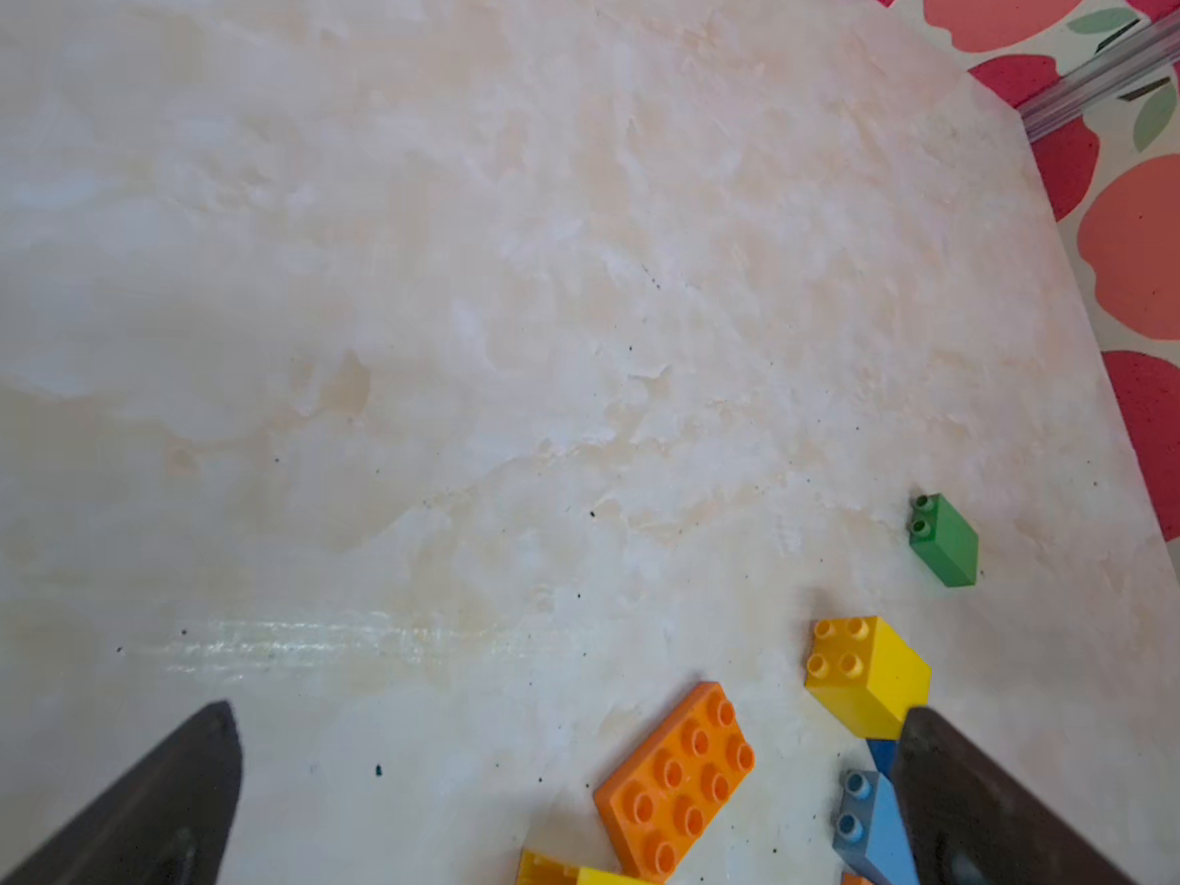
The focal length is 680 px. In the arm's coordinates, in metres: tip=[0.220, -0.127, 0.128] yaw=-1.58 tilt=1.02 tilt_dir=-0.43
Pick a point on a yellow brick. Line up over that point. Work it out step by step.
Yellow brick: pixel (864, 670)
Going straight down, the gripper lands at: (319, 704)
Gap right in the image ≈ 0.213 m
Gap up in the image ≈ 0.009 m
Image right, in the arm's axes = (cos(yaw), sin(yaw)) = (cos(-1.58), sin(-1.58)) = (-0.009, -1.000)
Image up, in the arm's axes = (-sin(yaw), cos(yaw)) = (1.000, -0.009)
Move = gap right * image right + gap up * image up = 0.213 * (-0.009, -1.000) + 0.009 * (1.000, -0.009) = (0.007, -0.213) m
New position = tip + move = (0.220, -0.127) + (0.007, -0.213) = (0.227, -0.340) m
Length of the move = sqrt(0.007^2 + (-0.213)^2) = 0.213 m
Already lined up (within 0.02 m)? 0.213 >= 0.02, so no
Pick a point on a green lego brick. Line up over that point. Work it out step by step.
Green lego brick: pixel (945, 544)
Going straight down, the gripper lands at: (319, 704)
Gap right in the image ≈ 0.324 m
Gap up in the image ≈ 0.068 m
Image right, in the arm's axes = (cos(yaw), sin(yaw)) = (cos(-1.58), sin(-1.58)) = (-0.009, -1.000)
Image up, in the arm's axes = (-sin(yaw), cos(yaw)) = (1.000, -0.009)
Move = gap right * image right + gap up * image up = 0.324 * (-0.009, -1.000) + 0.068 * (1.000, -0.009) = (0.065, -0.325) m
New position = tip + move = (0.220, -0.127) + (0.065, -0.325) = (0.285, -0.452) m
Length of the move = sqrt(0.065^2 + (-0.325)^2) = 0.331 m
Already lined up (within 0.02 m)? 0.331 >= 0.02, so no
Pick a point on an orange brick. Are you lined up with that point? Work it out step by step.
Orange brick: pixel (690, 766)
Going straight down, the gripper lands at: (319, 704)
Gap right in the image ≈ 0.129 m
Gap up in the image ≈ -0.020 m
Image right, in the arm's axes = (cos(yaw), sin(yaw)) = (cos(-1.58), sin(-1.58)) = (-0.009, -1.000)
Image up, in the arm's axes = (-sin(yaw), cos(yaw)) = (1.000, -0.009)
Move = gap right * image right + gap up * image up = 0.129 * (-0.009, -1.000) + (-0.020) * (1.000, -0.009) = (-0.021, -0.129) m
New position = tip + move = (0.220, -0.127) + (-0.021, -0.129) = (0.199, -0.256) m
Length of the move = sqrt((-0.021)^2 + (-0.129)^2) = 0.131 m
Lined up (within 0.02 m)? 0.131 >= 0.02, so no
